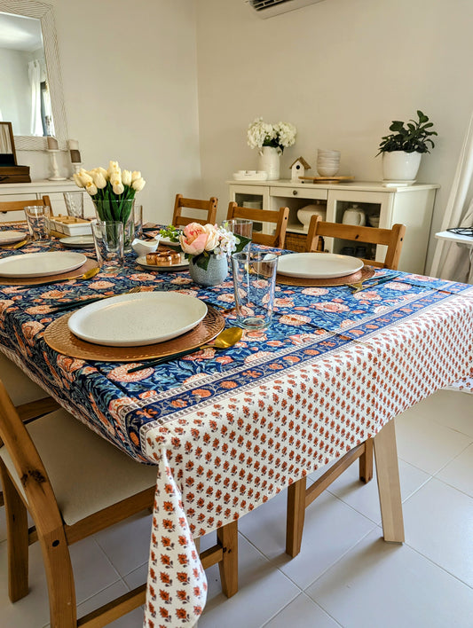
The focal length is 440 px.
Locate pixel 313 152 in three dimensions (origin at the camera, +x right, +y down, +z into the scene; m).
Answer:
(0.56, -1.18, 3.16)

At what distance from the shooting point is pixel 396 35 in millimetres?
2533

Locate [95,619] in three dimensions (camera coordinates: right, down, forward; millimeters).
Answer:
(-276, 598, 851)

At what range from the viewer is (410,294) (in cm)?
112

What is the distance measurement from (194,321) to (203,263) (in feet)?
1.04

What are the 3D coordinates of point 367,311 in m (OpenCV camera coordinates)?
(0.30, -0.01, 0.99)

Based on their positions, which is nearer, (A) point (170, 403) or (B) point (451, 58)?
(A) point (170, 403)

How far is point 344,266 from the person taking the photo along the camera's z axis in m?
1.31

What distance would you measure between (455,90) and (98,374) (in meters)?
2.51

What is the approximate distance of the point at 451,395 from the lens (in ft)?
6.64

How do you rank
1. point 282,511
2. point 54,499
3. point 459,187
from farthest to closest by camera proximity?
point 459,187 > point 282,511 > point 54,499

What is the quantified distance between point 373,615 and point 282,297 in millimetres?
807

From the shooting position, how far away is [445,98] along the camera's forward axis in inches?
94.2

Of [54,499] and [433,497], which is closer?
[54,499]

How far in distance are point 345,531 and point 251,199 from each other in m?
2.51

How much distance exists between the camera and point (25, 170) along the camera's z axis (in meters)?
3.06

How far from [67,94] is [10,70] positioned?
0.40m

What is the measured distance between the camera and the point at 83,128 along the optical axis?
344 centimetres

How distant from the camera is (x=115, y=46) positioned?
347cm

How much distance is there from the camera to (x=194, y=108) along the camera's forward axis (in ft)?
13.2

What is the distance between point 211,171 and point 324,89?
4.55 feet

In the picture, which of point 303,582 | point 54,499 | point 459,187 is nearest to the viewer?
point 54,499

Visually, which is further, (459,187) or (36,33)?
(36,33)
